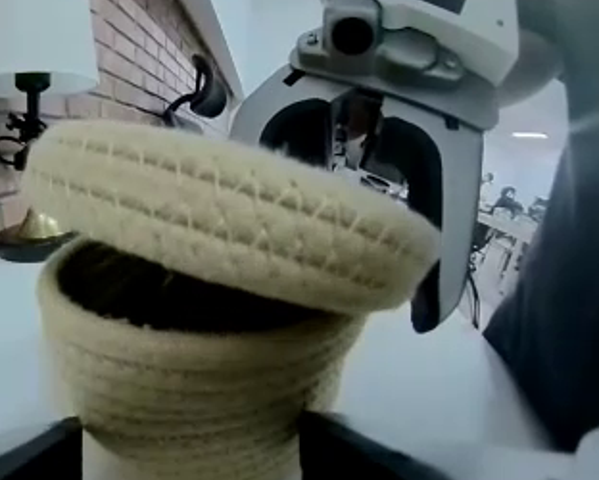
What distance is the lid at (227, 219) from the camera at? about 6.0 cm
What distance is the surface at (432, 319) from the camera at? about 14.4 cm
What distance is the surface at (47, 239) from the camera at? about 26.0 cm
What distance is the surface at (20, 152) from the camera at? about 25.1 cm
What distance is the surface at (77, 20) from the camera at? about 22.9 cm
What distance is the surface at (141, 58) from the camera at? about 67.8 cm
